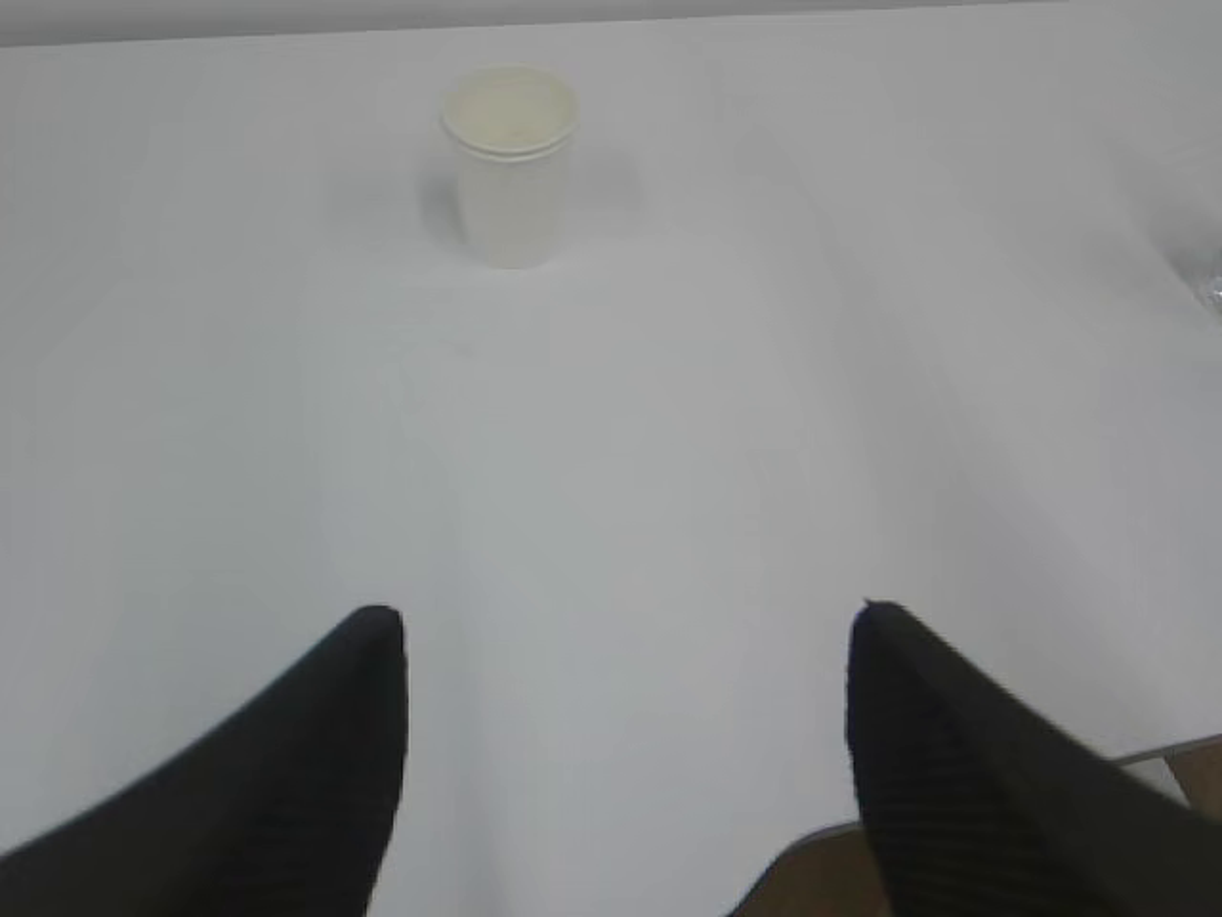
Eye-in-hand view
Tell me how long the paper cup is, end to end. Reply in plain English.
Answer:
Lengthwise, the paper cup comes in at around 10.3cm.
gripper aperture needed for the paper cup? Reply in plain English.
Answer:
To fit around the paper cup, the fingers should spread 5.5cm.
